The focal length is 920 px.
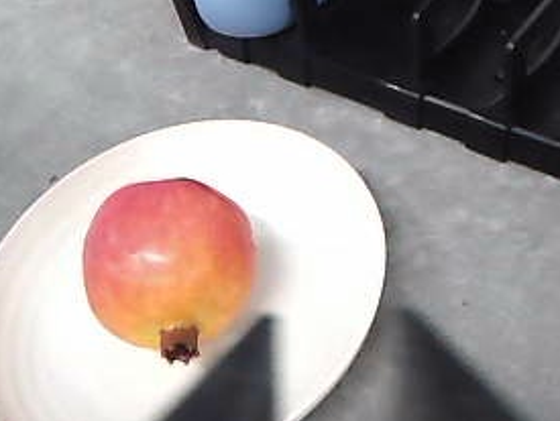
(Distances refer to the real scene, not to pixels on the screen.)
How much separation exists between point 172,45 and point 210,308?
246 mm

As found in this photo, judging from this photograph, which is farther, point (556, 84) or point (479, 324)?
point (556, 84)

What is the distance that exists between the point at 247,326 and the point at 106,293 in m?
0.074

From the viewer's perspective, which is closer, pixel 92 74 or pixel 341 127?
pixel 341 127

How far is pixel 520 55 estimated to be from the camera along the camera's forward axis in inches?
17.25

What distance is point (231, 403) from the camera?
0.098 metres

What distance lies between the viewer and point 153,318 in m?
0.400

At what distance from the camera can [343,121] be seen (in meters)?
0.520

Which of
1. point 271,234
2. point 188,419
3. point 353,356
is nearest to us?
point 188,419

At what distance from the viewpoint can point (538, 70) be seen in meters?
0.483

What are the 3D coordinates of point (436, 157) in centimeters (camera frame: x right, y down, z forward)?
(8.4, -2.8, 48.6)

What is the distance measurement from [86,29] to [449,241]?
31.3 cm

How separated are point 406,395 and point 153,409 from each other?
340 mm

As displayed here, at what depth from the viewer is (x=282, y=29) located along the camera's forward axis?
53.0cm

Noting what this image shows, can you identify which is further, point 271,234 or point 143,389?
point 271,234

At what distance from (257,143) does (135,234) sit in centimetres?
11.8

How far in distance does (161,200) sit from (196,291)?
0.044 metres

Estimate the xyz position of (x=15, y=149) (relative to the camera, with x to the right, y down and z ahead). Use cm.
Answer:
(-16.0, -3.8, 56.8)

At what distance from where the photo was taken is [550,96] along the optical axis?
483 millimetres

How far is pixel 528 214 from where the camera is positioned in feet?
1.474

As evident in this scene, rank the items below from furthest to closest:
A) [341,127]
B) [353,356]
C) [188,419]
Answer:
[341,127] → [353,356] → [188,419]

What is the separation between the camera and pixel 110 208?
1.374 feet

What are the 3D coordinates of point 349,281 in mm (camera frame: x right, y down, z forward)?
(33, 33, 437)
